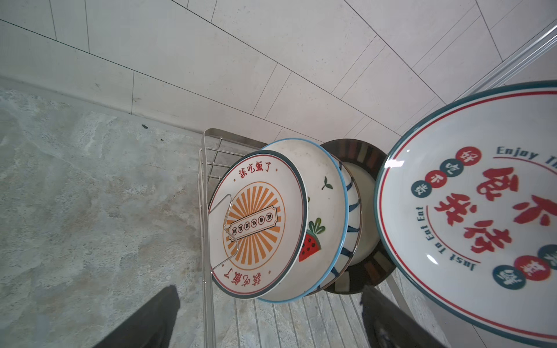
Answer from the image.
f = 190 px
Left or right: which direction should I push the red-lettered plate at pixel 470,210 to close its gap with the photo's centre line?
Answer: left
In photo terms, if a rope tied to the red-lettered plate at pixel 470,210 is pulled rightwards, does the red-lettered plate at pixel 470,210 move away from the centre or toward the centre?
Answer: away from the centre
